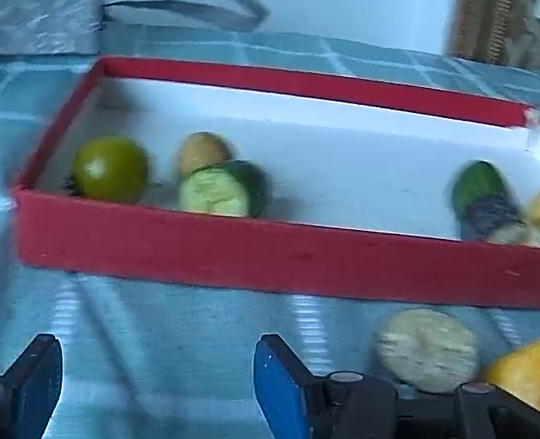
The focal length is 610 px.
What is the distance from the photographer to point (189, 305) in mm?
227

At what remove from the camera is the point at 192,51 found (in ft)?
1.692

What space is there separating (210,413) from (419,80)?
17.41 inches

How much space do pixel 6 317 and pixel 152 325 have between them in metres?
0.053

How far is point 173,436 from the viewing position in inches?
6.79

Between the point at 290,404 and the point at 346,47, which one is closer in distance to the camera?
the point at 290,404

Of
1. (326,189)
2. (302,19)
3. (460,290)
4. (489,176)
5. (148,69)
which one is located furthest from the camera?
(302,19)

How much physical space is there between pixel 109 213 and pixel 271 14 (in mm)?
606

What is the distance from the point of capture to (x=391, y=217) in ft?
1.013

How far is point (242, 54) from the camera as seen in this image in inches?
20.68

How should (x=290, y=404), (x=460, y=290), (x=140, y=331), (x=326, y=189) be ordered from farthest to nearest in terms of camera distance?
(x=326, y=189) → (x=460, y=290) → (x=140, y=331) → (x=290, y=404)

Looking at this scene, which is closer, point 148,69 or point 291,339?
point 291,339

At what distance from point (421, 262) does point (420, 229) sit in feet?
0.235

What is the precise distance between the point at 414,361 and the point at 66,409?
0.106 meters

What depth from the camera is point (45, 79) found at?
1.335 ft

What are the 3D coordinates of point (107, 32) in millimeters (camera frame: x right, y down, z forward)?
(-149, -176, 537)

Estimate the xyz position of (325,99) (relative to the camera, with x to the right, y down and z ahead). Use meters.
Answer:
(0.037, -0.078, 0.394)

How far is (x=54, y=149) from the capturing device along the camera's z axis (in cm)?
26.8

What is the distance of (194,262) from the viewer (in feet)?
0.749

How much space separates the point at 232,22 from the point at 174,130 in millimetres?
277

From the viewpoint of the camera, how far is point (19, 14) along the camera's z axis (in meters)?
0.423

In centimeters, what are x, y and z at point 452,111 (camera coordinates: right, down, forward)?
(12.9, -7.3, 40.7)
